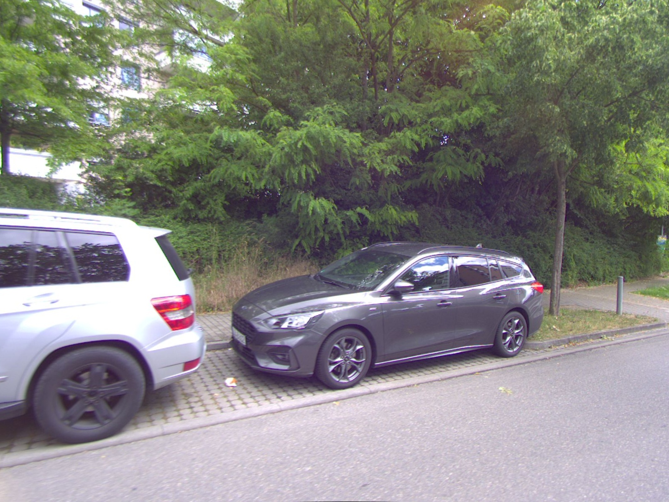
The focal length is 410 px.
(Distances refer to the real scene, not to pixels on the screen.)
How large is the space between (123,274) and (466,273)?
4469 mm

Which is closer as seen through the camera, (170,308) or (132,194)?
(170,308)

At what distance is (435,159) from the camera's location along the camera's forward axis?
31.1ft

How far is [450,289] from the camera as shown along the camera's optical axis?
5113 mm

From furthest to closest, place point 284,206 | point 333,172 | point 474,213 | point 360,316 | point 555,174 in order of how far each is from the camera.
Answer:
point 474,213 > point 333,172 > point 284,206 > point 555,174 > point 360,316

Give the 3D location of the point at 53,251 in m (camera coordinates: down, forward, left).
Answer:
(0.00, 3.24, 2.16)

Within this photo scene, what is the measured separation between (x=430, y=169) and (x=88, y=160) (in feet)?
25.3

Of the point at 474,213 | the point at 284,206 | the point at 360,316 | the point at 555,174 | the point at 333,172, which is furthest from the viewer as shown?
the point at 474,213

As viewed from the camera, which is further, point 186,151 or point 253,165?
point 253,165

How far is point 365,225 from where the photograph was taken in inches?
382

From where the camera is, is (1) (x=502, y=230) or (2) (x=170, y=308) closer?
(2) (x=170, y=308)

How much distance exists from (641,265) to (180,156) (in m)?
19.6

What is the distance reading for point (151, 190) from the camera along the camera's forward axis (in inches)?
366

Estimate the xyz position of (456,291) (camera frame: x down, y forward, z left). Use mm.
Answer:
(478, 5031, -1510)

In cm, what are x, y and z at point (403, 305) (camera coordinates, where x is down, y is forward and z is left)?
(60, 466, -79)

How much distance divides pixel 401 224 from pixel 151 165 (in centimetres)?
584

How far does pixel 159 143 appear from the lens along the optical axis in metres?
9.24

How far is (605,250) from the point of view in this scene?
15882 millimetres

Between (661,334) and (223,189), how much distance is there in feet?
30.4

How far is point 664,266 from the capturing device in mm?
22372

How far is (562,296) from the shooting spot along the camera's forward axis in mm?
10443

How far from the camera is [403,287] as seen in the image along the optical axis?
4680mm

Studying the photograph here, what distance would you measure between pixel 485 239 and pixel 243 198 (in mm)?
6722
